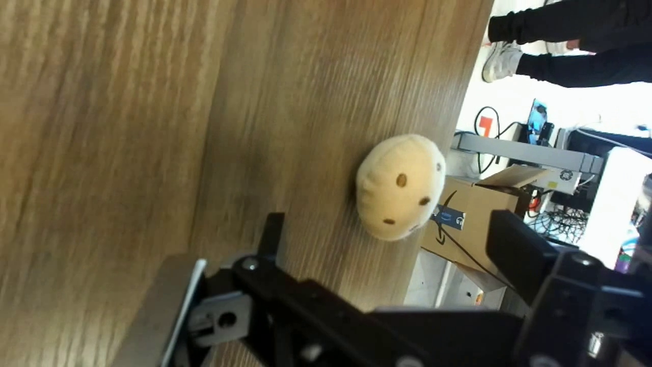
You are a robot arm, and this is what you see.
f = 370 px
1. How much jaw opening does the plush toy require in mm? No need to be exact. Answer in JSON.
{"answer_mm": 40}
2. Give me the depth of the plush toy. In mm, please. No need to be exact. Answer in JSON.
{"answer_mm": 166}
